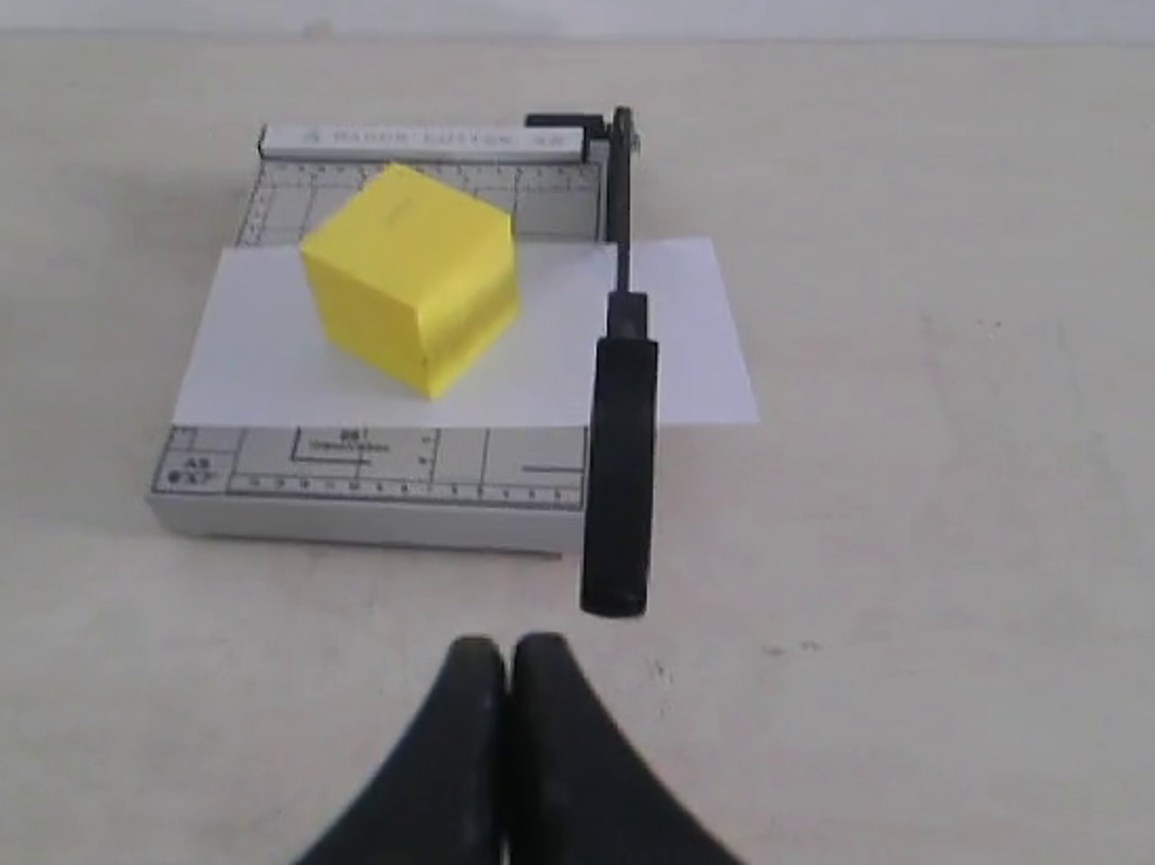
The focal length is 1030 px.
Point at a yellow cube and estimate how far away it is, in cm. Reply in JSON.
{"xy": [412, 267], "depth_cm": 39.1}
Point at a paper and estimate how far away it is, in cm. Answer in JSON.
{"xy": [267, 370], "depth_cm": 44.6}
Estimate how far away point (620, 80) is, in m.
0.600
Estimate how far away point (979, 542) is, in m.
0.414
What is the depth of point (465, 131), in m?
0.518
